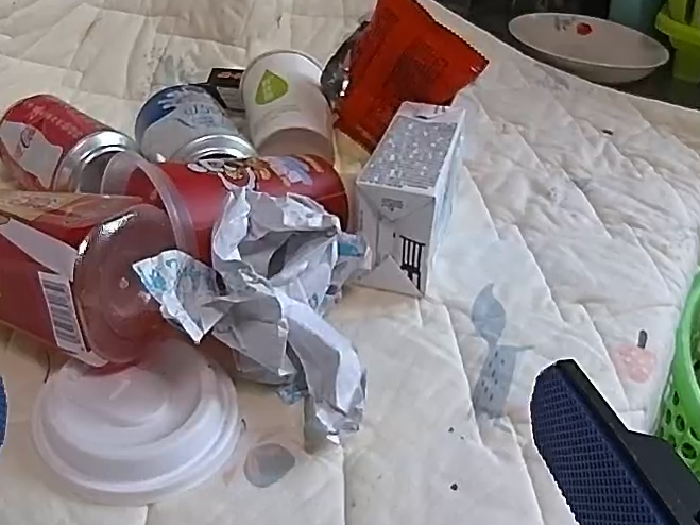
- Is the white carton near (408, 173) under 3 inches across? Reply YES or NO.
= YES
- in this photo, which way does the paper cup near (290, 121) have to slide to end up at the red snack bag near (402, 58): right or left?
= right
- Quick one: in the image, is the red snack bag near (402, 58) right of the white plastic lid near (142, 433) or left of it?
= right
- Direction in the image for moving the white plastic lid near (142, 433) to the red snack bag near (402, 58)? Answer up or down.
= up
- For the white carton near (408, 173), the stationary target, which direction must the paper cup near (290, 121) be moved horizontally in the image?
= right
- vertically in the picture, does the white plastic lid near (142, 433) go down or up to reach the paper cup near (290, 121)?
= up
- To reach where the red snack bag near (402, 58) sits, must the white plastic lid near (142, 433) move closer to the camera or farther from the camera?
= farther
